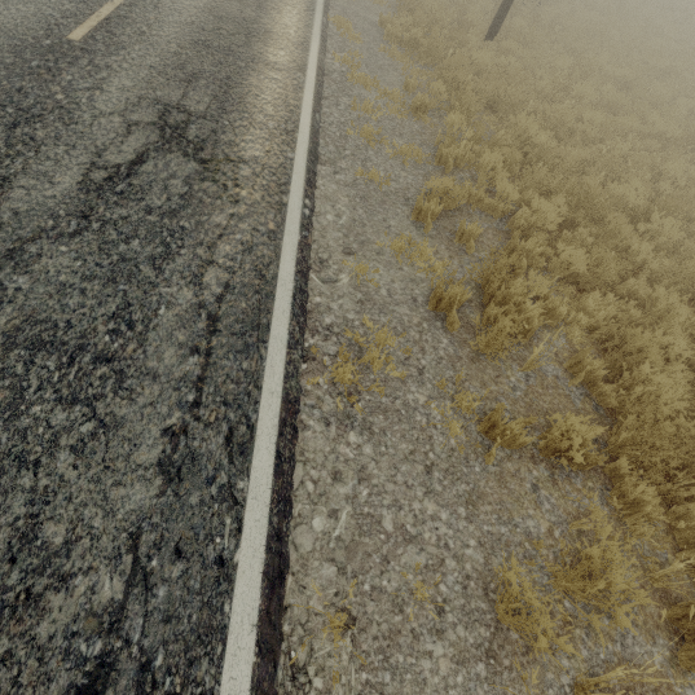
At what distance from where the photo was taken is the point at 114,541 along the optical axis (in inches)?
100

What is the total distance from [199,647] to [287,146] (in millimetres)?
5680

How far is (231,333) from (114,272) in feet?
4.01

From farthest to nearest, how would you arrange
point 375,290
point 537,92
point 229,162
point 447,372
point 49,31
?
point 537,92 → point 49,31 → point 229,162 → point 375,290 → point 447,372

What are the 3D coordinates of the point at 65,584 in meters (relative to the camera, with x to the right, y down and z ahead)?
(-1.64, 1.37, 2.35)

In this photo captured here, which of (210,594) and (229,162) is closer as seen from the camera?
(210,594)

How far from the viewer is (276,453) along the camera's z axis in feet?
10.5

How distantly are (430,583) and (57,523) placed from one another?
255 cm

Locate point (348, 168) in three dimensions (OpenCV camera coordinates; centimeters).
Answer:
(0, -269, 613)

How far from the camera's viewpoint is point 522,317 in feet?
15.7

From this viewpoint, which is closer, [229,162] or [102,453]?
[102,453]

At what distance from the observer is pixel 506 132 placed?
7589mm

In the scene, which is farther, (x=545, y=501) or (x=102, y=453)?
(x=545, y=501)

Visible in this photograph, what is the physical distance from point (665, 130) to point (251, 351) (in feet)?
37.9

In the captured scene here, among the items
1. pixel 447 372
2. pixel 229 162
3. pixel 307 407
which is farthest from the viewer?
pixel 229 162

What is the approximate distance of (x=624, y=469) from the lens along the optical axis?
13.3 feet

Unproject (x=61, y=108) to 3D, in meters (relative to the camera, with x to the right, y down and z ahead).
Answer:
(-3.54, -2.96, 4.77)

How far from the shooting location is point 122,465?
279 cm

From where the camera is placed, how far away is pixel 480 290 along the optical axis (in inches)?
207

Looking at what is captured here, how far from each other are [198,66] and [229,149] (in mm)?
2318

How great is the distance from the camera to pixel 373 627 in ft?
9.44

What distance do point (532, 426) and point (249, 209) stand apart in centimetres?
384

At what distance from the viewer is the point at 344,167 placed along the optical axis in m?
6.11
